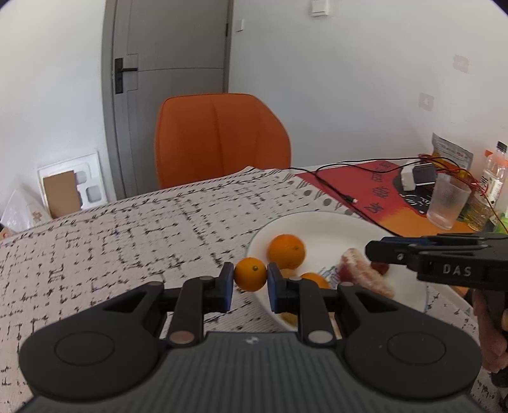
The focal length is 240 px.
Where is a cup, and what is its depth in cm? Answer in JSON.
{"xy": [450, 194], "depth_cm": 34.4}
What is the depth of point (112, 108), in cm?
118.9
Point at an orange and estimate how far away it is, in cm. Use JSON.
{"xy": [286, 248], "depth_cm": 24.7}
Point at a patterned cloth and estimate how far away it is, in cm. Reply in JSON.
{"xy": [173, 235], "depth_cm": 31.0}
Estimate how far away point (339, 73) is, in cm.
82.3
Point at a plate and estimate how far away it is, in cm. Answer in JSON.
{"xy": [327, 234], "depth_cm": 30.4}
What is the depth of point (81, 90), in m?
1.01
